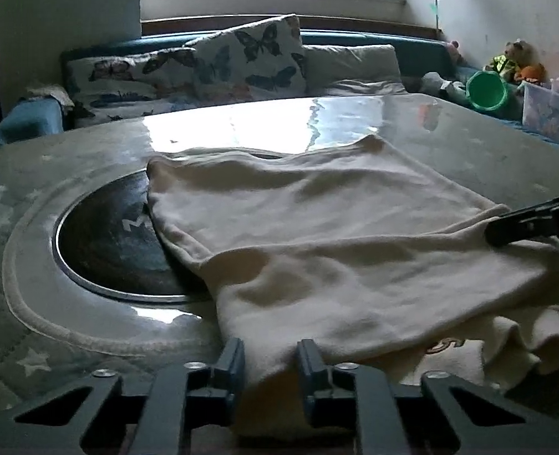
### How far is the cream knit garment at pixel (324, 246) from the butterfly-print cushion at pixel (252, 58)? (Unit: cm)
about 180.6 cm

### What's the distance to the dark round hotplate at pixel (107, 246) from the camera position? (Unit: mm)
about 301 mm

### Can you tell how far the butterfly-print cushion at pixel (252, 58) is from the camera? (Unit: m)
about 1.854 m

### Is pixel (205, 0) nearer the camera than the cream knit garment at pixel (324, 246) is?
no

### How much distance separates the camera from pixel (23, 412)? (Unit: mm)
about 69 mm

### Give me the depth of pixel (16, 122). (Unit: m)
about 1.129 m

